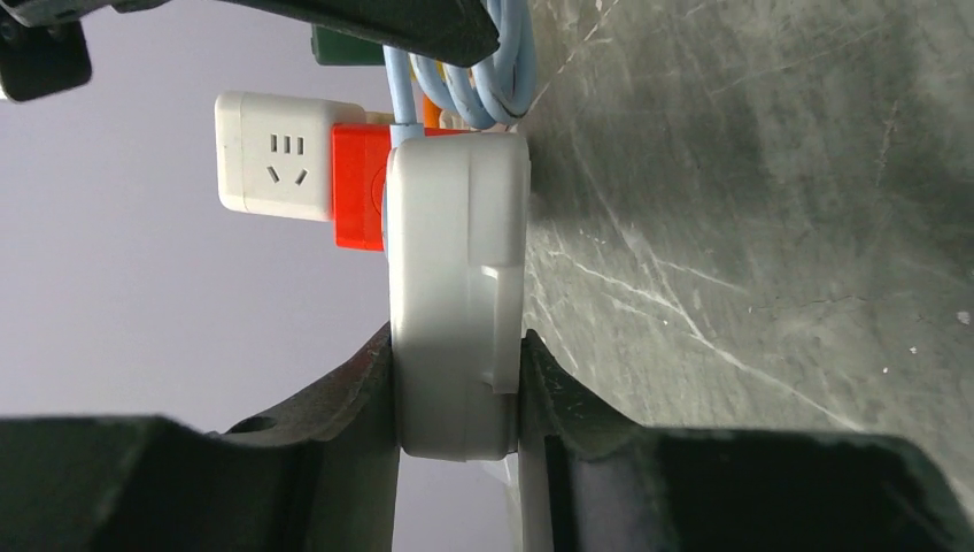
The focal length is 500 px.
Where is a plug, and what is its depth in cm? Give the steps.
Position in the image: (272, 127)
Edge pixels: (279, 215), (292, 96)
Apparent span = √((292 - 279)² + (215 - 96)²) = 120 px
True span ≈ 5.6 cm
Distance from the camera = focal length × true span / apparent span = 500 × 5.6 / 120 = 23.3 cm
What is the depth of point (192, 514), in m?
0.043
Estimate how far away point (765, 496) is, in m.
0.031
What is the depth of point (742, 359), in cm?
19.3
